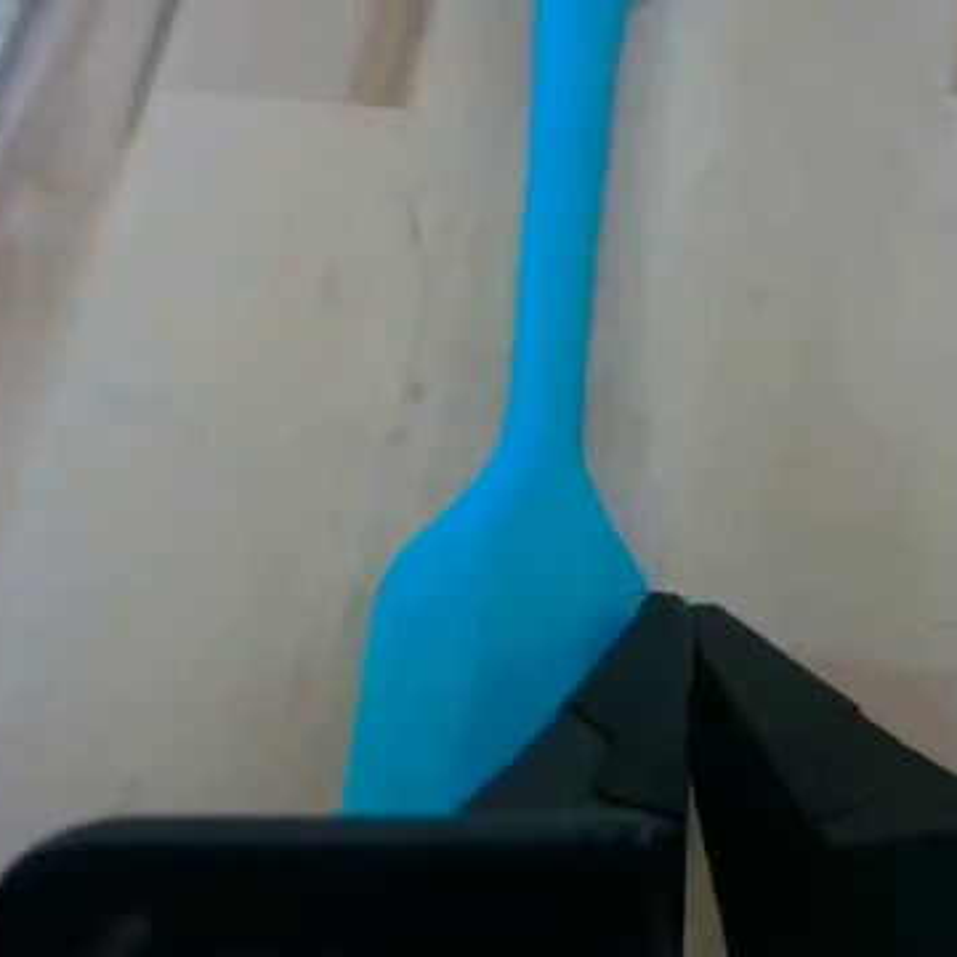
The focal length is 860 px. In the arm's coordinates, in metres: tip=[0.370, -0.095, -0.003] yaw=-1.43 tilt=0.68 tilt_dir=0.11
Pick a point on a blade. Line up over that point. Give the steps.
Blade: at (479, 639)
Where the gripper would land: (684, 637)
Offset right in the image ≈ -0.025 m
Offset up in the image ≈ -0.001 m
Image right, in the arm's axes = (cos(yaw), sin(yaw)) = (cos(-1.43), sin(-1.43)) = (0.140, -0.990)
Image up, in the arm's axes = (-sin(yaw), cos(yaw)) = (0.990, 0.140)
Move = offset right × image right + offset up × image up = -0.025 × (0.140, -0.990) + (-0.001) × (0.990, 0.140) = (-0.004, 0.025) m
New position = tip + move = (0.370, -0.095) + (-0.004, 0.025) = (0.366, -0.070) m
Distance to move = √((-0.004)² + 0.025²) = 0.025 m
Lined up before moving (within 0.02 m)? 0.025 ≥ 0.02, so no
